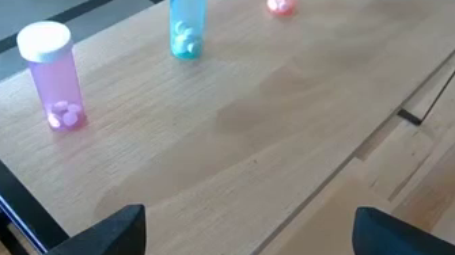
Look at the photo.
Suppose I flip the picture like a mirror. Where does the pink bottle at pixel <53, 75> land relative to the blue bottle at pixel <186, 8>: left or right?

Right.

If the pink bottle at pixel <53, 75> tows the blue bottle at pixel <186, 8> behind it, which way is the pair heading in the image, left or right?

Left.

If y grows downward from the top of the photo, does the blue bottle at pixel <186, 8> have a bigger y than the pink bottle at pixel <53, 75>?

No.

